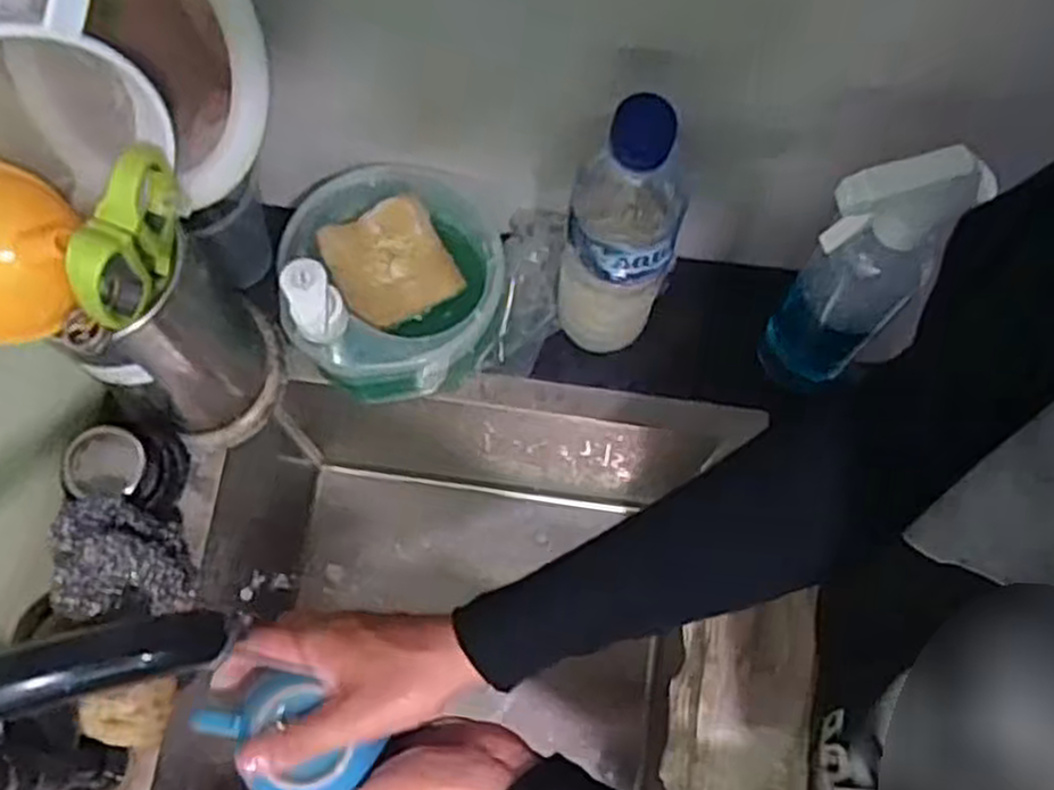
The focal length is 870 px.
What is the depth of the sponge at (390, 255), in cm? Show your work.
Edges: (361, 214), (422, 320)
Actual span ~ 8.1 cm
Span in the image = sqrt((422 - 361)**2 + (320 - 214)**2) = 122 px
Depth = focal length * actual span / span in the image = 870 * 8.1 / 122 = 57.8 cm
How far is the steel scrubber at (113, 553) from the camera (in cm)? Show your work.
Edges: (50, 570), (196, 570)
Actual span ~ 9.0 cm
Span in the image = 196 - 50 = 146 px
Depth = focal length * actual span / span in the image = 870 * 9.0 / 146 = 53.6 cm
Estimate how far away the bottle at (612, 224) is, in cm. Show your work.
Edges: (645, 92), (602, 355)
Actual span ~ 16.1 cm
Span in the image = sqrt((645 - 602)**2 + (355 - 92)**2) = 266 px
Depth = focal length * actual span / span in the image = 870 * 16.1 / 266 = 52.7 cm
